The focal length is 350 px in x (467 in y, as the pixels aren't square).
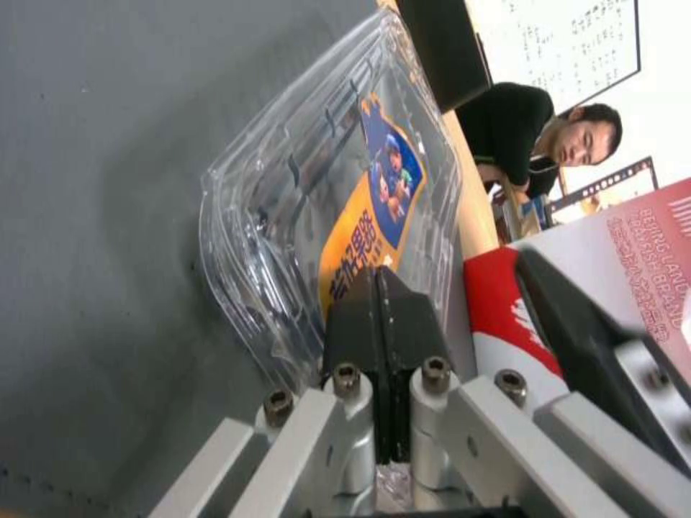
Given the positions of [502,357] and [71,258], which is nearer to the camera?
[71,258]

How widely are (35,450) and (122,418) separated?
1.5 centimetres

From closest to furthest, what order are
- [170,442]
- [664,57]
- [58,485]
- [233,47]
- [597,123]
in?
[58,485] < [170,442] < [233,47] < [597,123] < [664,57]

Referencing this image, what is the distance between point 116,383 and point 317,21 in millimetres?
199

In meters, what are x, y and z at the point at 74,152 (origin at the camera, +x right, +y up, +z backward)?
(-0.062, 0.019, -0.081)

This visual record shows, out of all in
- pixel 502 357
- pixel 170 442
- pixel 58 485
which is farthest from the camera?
pixel 502 357

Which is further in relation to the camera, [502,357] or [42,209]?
[502,357]

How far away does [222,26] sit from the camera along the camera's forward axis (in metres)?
0.139

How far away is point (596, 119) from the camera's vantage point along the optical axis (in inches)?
56.80

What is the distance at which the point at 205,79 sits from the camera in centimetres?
12.4

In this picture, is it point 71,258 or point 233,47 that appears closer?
point 71,258

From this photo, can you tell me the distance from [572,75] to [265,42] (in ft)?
9.422

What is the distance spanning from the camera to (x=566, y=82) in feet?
7.914

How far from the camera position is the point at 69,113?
0.268ft

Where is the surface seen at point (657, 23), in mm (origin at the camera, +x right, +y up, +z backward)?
(1921, 1105, -2139)

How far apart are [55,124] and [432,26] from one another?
1.593 ft

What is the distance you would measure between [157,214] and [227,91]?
5.5cm

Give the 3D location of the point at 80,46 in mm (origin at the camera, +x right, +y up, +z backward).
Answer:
(-67, 41, -88)

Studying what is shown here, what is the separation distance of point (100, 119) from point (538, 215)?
1.636 meters

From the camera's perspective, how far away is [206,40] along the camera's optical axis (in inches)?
5.08

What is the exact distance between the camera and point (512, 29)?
2219mm

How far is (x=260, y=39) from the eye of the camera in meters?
0.160

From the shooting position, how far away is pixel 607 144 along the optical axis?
1461mm
